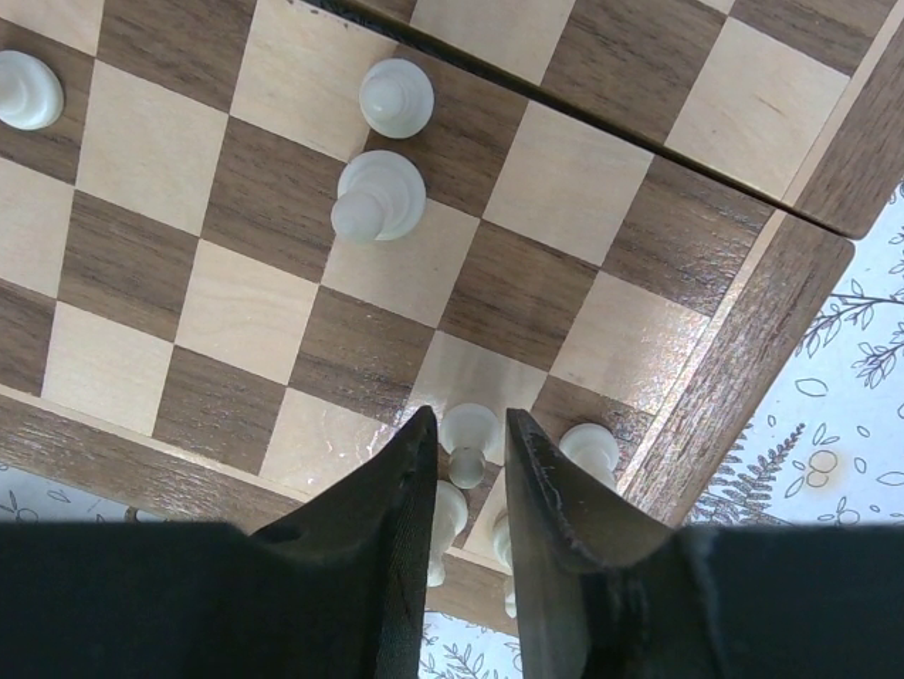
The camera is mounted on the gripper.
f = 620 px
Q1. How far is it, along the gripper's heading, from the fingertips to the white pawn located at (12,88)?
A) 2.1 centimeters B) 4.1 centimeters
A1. B

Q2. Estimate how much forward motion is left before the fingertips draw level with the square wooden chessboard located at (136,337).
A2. 2.1 centimeters.

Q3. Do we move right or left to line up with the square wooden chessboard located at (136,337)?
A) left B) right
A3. A

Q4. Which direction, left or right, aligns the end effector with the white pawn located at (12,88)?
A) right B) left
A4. B

